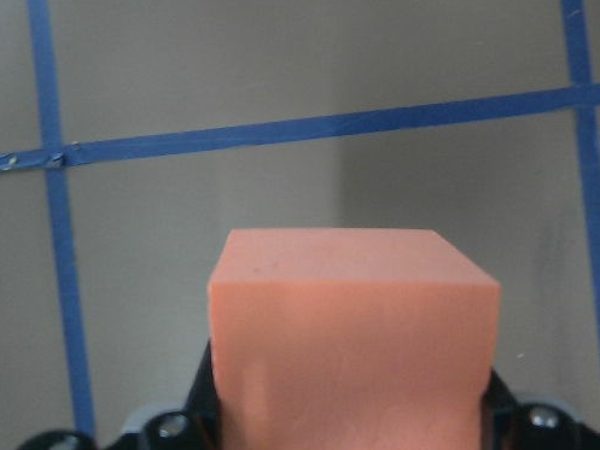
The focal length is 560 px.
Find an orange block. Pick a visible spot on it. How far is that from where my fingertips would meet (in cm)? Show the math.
Where the fingertips would meet: at (337, 364), depth ~ 16.0 cm
Orange block: at (354, 335), depth ~ 11.9 cm
Forward = object depth - fingertip depth = 11.9 - 16.0 = -4.1 cm
Right of the fingertips ~ 0.0 cm
Down from the fingertips ~ -2.1 cm
Straight-line distance = sqrt(forward**2 + right**2 + down**2) = sqrt((-4.1)**2 + 0.0**2 + (-2.1)**2) = 4.6 cm
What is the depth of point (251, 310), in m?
0.118
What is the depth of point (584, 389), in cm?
25.0
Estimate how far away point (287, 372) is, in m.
0.119
